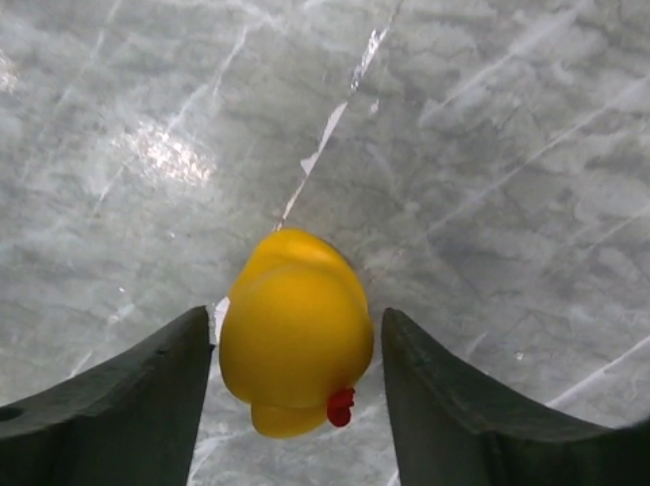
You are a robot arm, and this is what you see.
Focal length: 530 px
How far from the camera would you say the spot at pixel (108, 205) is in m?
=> Looks like 0.161 m.
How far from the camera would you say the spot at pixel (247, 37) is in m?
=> Looks like 0.146 m.
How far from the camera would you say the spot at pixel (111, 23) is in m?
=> Looks like 0.144 m.
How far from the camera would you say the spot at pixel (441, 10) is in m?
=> Looks like 0.144 m.
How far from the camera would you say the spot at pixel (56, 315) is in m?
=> Looks like 0.173 m.
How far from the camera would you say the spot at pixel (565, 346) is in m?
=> Looks like 0.178 m.
